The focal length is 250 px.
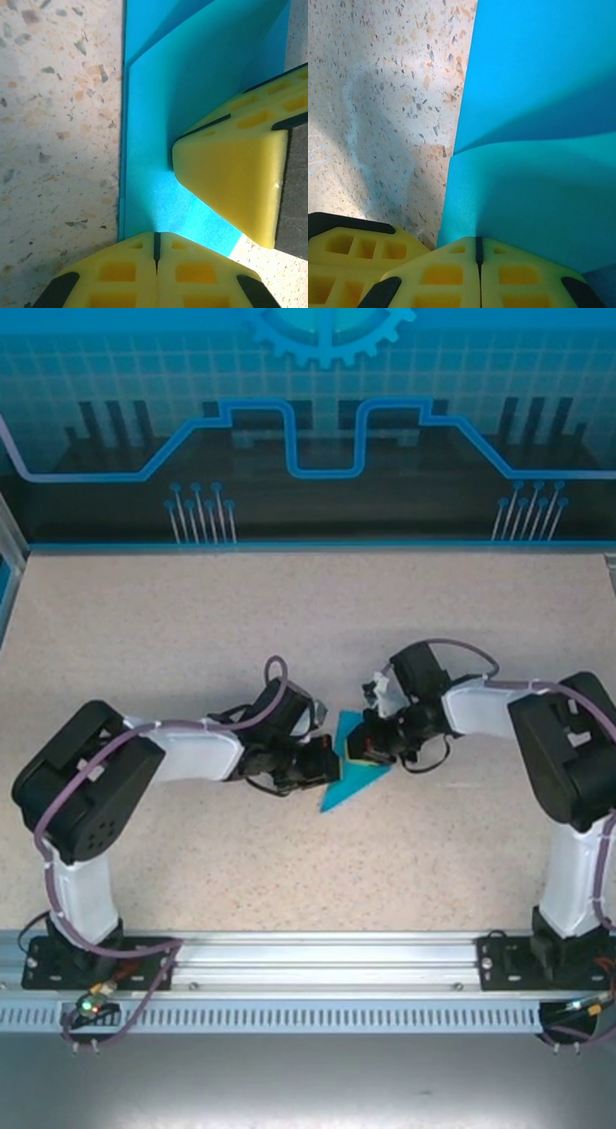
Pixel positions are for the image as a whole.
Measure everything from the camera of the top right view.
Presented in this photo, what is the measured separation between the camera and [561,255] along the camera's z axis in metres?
0.07

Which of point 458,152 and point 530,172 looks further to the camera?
point 458,152

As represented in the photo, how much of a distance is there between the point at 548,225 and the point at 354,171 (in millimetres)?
148

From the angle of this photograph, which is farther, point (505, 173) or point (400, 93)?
point (400, 93)

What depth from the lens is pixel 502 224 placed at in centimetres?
8.0

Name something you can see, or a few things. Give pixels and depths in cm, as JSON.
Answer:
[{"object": "paper plane", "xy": [559, 83], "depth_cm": 5.5}]

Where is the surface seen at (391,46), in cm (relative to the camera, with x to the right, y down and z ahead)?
(-2.8, -4.3, 10.3)

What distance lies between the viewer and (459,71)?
79 millimetres

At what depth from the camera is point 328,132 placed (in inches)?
7.71

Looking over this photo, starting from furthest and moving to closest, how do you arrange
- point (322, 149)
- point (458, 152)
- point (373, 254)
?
point (322, 149) → point (373, 254) → point (458, 152)

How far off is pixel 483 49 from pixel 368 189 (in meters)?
0.13

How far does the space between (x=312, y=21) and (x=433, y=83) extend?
0.392ft

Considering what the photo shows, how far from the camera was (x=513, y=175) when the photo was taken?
7.1 centimetres

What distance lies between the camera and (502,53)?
0.06m

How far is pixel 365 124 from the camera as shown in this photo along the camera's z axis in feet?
0.47

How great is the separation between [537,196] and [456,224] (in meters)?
0.04

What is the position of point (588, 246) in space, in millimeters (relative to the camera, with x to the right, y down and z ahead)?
(31, 23, 60)

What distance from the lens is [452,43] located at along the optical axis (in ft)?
0.26
